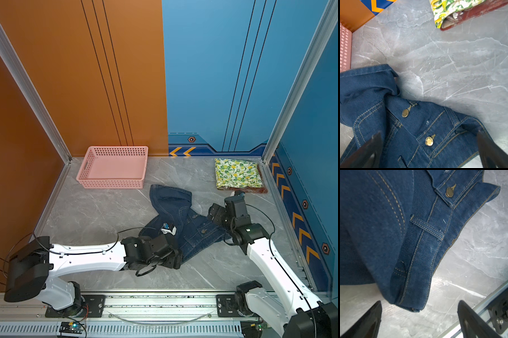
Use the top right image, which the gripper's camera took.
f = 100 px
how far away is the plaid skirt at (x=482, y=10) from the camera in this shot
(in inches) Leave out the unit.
8.9

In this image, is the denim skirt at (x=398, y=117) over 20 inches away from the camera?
No

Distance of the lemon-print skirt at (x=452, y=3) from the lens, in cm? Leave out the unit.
21.0

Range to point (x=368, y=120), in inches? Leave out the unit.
8.4

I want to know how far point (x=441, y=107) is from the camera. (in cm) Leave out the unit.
21.6

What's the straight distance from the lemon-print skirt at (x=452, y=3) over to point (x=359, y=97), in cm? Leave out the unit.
28.0

